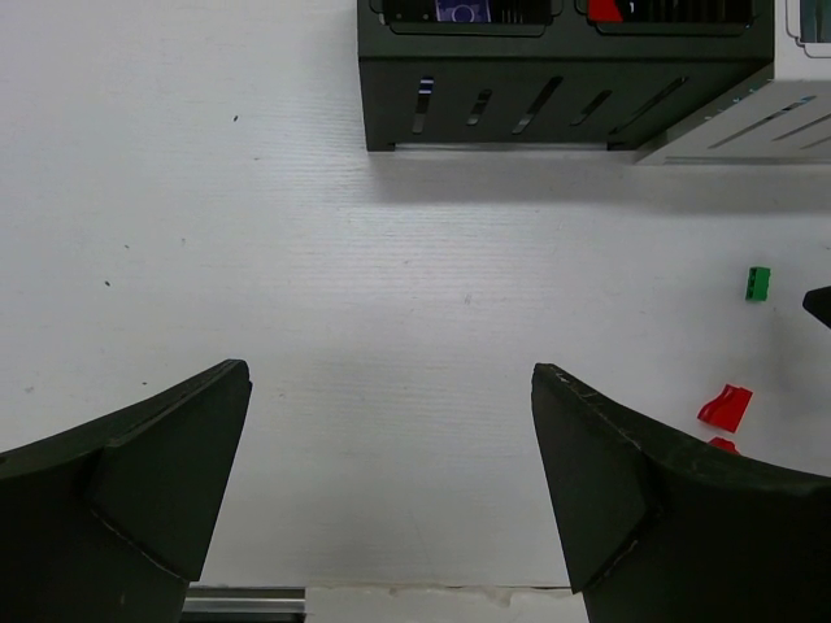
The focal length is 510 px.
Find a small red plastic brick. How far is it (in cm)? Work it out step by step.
Location: (723, 406)
Edge pixels: (715, 426), (734, 385)
Apparent size = sqrt((734 - 715)^2 + (426 - 385)^2) = 45 px
Physical size: about 3.3 cm
Depth = focal length * physical size / apparent size = 510 * 3.3 / 45 = 37.4 cm
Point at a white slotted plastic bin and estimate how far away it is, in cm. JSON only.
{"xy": [766, 130], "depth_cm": 29.8}
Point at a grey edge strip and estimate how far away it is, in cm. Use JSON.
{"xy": [248, 601], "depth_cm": 34.9}
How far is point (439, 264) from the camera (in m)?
0.352
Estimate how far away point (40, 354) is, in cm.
34.1
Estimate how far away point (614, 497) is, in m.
0.090
